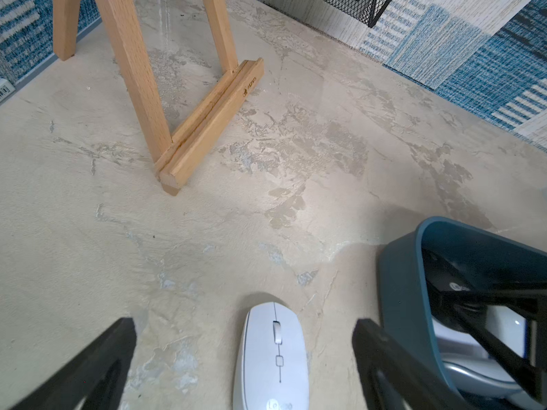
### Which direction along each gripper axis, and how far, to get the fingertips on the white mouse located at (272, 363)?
right 0.019 m, down 0.098 m and forward 0.042 m

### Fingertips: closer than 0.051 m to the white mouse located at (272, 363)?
nope

